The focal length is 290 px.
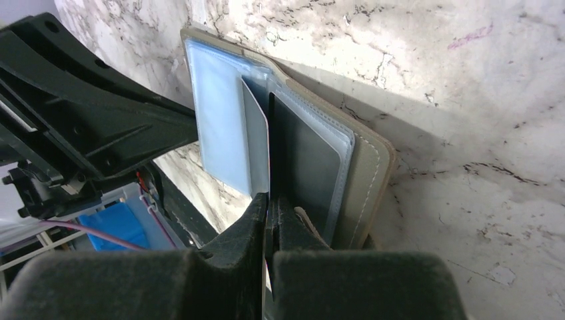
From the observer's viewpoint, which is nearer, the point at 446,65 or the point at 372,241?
the point at 446,65

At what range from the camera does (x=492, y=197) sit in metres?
0.089

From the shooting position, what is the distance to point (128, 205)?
0.761 m

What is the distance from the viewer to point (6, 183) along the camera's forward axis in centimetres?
35.5

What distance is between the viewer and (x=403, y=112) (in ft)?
0.328

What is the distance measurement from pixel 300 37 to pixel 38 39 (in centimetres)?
16.8

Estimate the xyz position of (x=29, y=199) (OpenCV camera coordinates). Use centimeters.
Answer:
(-32.8, 4.8, 36.7)

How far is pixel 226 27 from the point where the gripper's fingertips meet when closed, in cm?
9.6

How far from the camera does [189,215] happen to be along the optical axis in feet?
1.216

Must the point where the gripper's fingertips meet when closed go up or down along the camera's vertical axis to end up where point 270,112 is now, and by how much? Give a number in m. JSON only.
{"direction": "up", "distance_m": 0.044}

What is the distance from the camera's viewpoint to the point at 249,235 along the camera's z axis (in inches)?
3.43

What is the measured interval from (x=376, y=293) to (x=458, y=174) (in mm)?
80

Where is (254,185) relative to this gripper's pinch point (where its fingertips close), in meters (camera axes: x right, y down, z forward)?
(-0.012, -0.004, 0.031)

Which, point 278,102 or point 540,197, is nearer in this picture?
point 540,197

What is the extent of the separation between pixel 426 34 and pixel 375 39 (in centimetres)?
1.7

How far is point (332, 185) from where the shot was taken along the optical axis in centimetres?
12.8

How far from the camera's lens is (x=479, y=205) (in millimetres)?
93

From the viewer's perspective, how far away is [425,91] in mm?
92

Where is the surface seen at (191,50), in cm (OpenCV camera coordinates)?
(-5.4, -6.4, 16.6)

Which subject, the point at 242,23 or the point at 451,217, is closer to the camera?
the point at 451,217

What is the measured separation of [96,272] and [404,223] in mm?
112

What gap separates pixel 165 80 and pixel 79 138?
90 millimetres

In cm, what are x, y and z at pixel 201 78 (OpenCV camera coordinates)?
(-5.0, -5.0, 17.2)

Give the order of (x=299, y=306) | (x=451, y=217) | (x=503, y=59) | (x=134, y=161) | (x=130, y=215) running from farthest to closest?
(x=130, y=215), (x=134, y=161), (x=451, y=217), (x=503, y=59), (x=299, y=306)

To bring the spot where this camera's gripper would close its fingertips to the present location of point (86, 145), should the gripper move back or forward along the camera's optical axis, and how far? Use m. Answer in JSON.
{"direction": "forward", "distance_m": 0.043}

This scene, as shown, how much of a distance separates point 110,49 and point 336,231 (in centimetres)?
35.6

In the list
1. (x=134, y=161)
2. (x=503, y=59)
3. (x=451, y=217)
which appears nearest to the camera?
(x=503, y=59)
